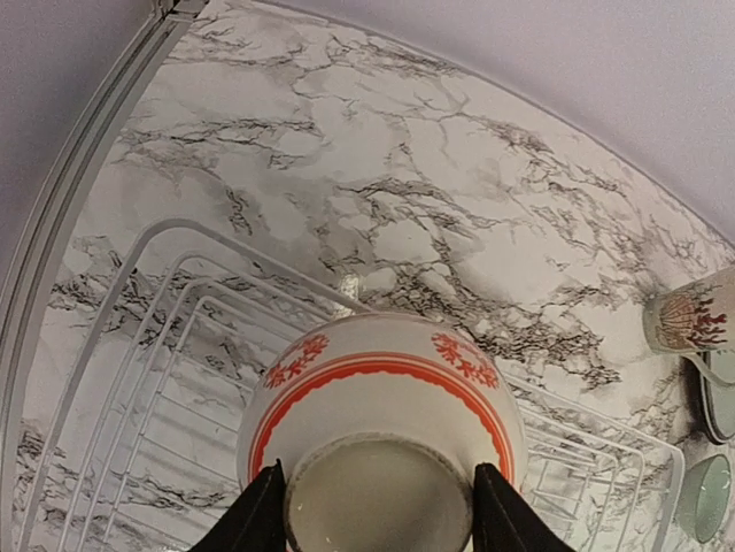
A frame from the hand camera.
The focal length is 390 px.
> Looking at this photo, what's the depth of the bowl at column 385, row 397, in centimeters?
10.5 centimeters.
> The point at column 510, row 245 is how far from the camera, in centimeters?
35.6 centimeters.
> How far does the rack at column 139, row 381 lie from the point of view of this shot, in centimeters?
23.1 centimeters.
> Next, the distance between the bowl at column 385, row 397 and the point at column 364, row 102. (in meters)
0.316 meters.
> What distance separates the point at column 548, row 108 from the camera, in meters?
0.439 meters.
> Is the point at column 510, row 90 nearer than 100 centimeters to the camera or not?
Yes.
